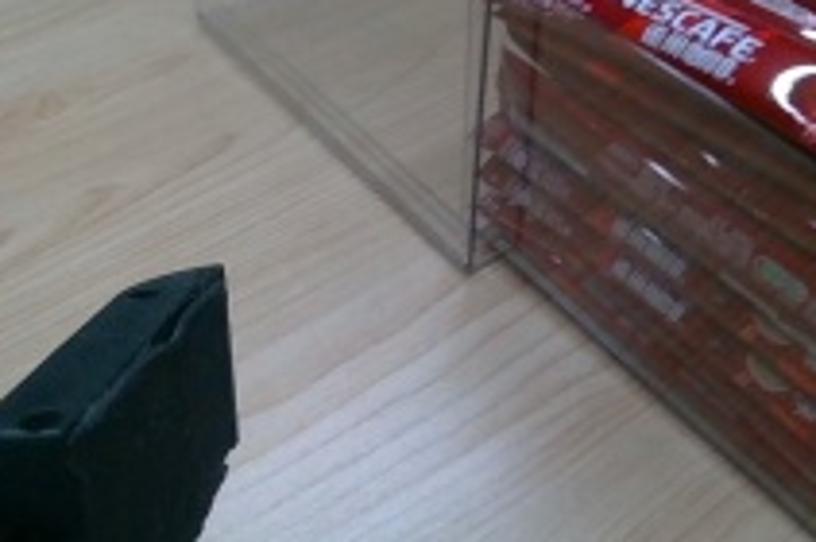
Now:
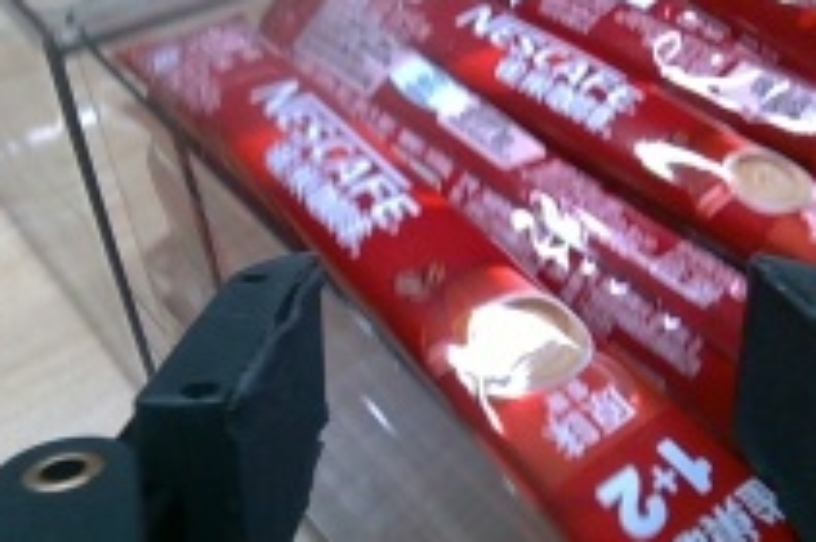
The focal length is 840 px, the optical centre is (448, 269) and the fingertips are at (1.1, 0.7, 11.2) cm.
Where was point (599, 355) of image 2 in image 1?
out of view
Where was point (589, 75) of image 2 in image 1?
out of view
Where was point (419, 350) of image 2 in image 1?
[791, 134]
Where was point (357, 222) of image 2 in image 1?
[723, 62]
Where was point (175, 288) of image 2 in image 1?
[496, 158]
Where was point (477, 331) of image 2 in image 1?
out of view
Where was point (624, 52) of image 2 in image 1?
out of view
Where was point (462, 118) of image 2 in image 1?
[768, 0]
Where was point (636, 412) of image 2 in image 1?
out of view
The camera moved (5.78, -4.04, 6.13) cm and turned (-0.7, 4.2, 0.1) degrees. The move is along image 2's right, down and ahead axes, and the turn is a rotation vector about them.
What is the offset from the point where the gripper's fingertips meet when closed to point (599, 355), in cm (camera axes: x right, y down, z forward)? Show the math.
In image 1: out of view, so can't triangulate
Depth by eye ≈ 10.0 cm
Right of the camera = (x - centre x) · depth / focal length = (599 - 448) · 10.0 / 840 = 1.8 cm
Down from the camera = (y - centre y) · depth / focal length = (355 - 269) · 10.0 / 840 = 1.0 cm
Offset = (right, down, depth) - fingertips = (1.8, 1.0, 10.0) - (1.1, 0.7, 11.2) = (0.7, 0.3, -1.2) cm
If I closed now, would that point be between the fingertips? yes
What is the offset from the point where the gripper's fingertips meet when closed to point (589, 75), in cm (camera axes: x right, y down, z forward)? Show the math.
In image 1: out of view, so can't triangulate
Depth by eye ≈ 14.2 cm
Right of the camera = (x - centre x) · depth / focal length = (589 - 448) · 14.2 / 840 = 2.4 cm
Down from the camera = (y - centre y) · depth / focal length = (75 - 269) · 14.2 / 840 = -3.3 cm
Offset = (right, down, depth) - fingertips = (2.4, -3.3, 14.2) - (1.1, 0.7, 11.2) = (1.3, -4.0, 3.0) cm
If I closed now, would that point be between the fingertips? no
